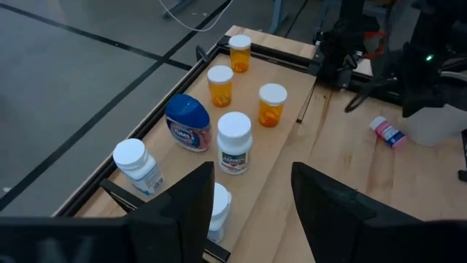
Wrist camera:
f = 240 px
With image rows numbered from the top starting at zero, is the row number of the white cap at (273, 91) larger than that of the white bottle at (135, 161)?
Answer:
no
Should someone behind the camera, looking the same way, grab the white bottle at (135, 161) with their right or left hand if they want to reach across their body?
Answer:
right
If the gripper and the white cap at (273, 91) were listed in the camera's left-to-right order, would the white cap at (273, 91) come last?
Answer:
yes
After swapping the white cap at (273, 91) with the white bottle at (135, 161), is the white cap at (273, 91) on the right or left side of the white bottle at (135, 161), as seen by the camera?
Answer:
left
